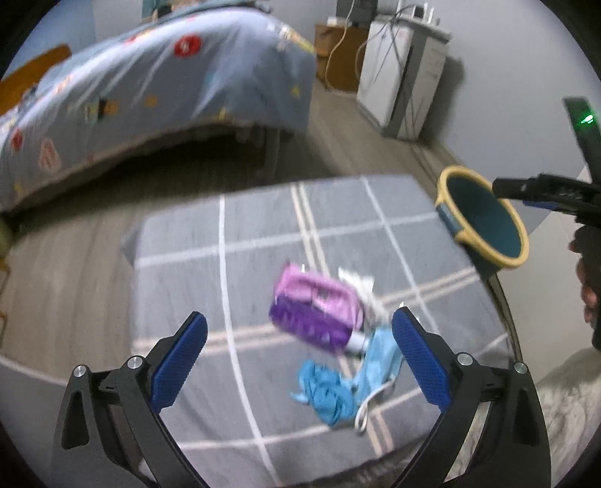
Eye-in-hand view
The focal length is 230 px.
Q: Compute the depth of the pale blue face mask seen at (379,360) in camera coordinates. (in inches) Answer in a sentence.
A: It's about 8.1 inches away.
Q: Estimate the real-world distance between the bedspread seen at (150,90) and the pale blue face mask seen at (379,360). (in inches) Tell me briefly.
A: Somewhere around 30.2 inches.
Q: How much is the distance from the spot at (206,406) to the crumpled blue cloth seen at (326,394), in inches? Tell me briefly.
A: Looks like 5.2 inches.
Q: What's the distance between the grey checked cushion seen at (262,225) and the purple plastic packet seen at (314,311), in inches? Tell me briefly.
A: Just about 6.0 inches.
